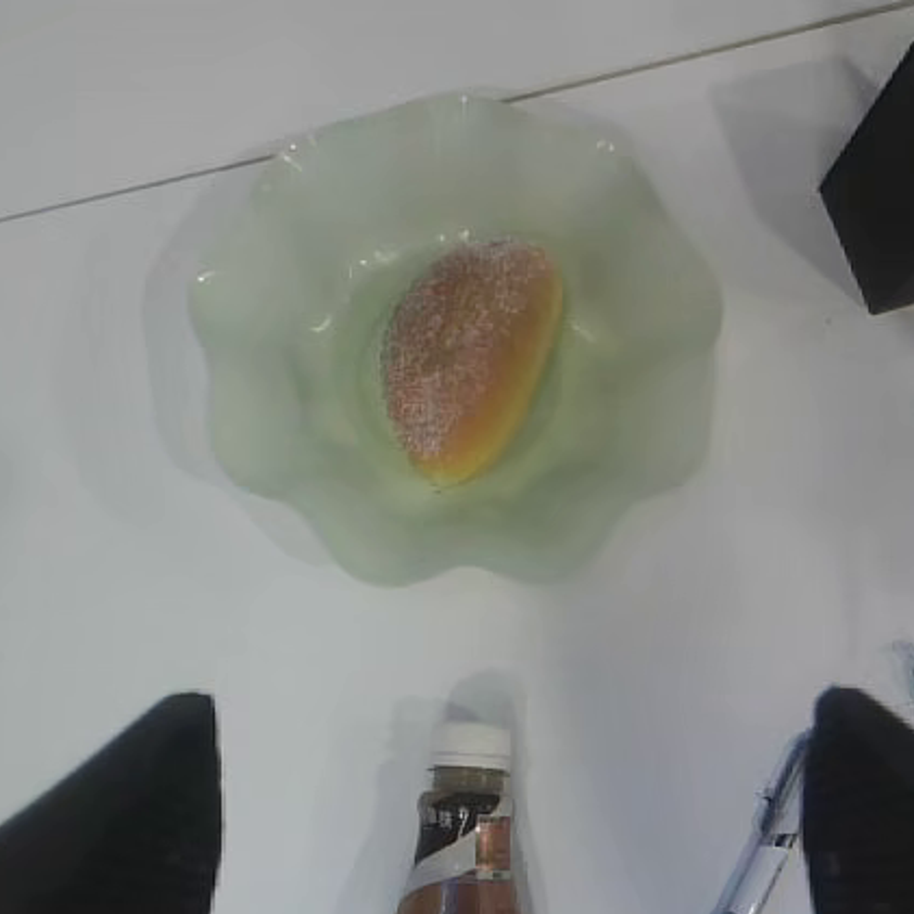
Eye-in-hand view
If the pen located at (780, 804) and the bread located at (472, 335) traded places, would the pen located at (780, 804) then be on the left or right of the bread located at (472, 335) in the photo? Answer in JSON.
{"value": "left"}
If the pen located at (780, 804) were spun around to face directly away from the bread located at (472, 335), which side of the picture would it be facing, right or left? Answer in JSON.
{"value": "right"}
